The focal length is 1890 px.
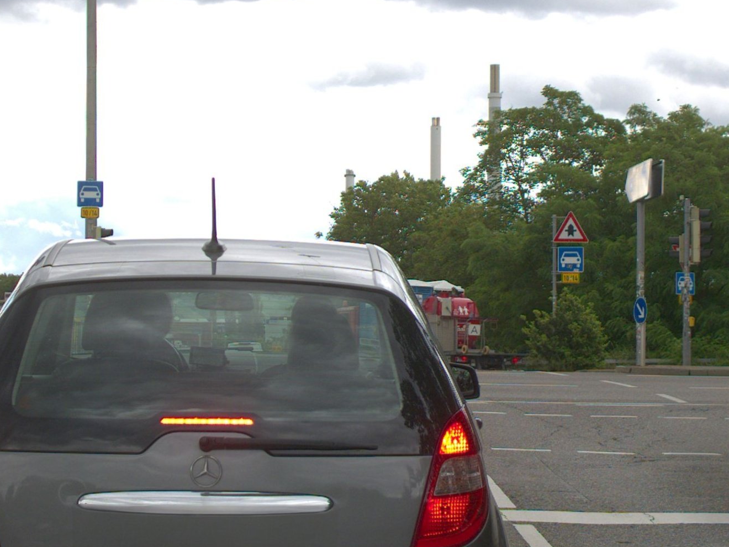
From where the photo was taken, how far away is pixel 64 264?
18.4 feet

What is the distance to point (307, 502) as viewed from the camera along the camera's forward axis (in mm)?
5040

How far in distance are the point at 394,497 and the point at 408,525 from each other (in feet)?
0.27

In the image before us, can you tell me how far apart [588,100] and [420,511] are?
234 feet

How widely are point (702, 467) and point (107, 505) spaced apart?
10.3m

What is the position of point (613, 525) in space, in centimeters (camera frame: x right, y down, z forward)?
(147, 148, 1122)

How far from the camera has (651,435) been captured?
1784cm

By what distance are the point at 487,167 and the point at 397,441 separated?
233 ft

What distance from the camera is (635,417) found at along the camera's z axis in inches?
777

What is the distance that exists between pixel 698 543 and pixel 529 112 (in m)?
65.8

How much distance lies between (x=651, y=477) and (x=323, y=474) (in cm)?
920

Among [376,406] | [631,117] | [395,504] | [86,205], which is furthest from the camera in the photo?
[631,117]

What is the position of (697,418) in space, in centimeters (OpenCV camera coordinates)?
(348, 150, 1989)

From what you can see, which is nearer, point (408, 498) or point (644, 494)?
point (408, 498)

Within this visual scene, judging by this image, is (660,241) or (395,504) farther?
(660,241)

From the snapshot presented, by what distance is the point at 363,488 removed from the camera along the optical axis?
16.6 ft

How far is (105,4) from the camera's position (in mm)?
46252

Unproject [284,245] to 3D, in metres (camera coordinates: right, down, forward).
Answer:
(-0.25, -0.09, 5.94)

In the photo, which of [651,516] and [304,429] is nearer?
[304,429]

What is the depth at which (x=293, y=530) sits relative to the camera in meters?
5.02

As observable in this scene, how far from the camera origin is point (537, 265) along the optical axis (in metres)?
61.7

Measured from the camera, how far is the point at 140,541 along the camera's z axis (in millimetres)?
5107

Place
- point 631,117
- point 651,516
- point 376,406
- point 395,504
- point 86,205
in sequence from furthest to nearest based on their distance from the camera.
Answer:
point 631,117, point 86,205, point 651,516, point 376,406, point 395,504
